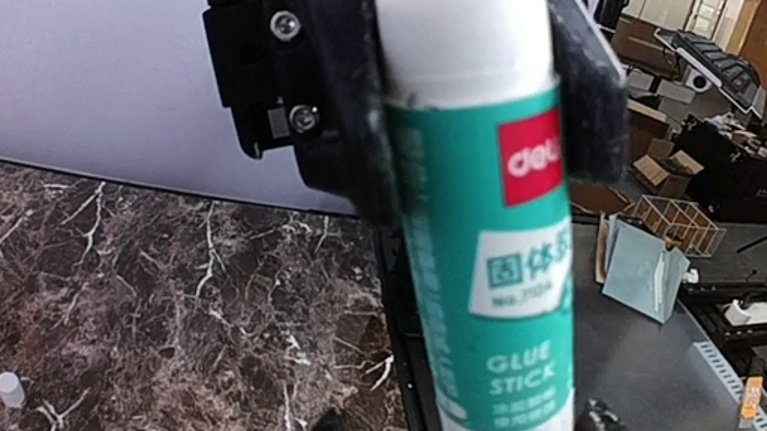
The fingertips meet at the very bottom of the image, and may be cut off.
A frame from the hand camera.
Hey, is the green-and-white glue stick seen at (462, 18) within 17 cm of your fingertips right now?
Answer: Yep.
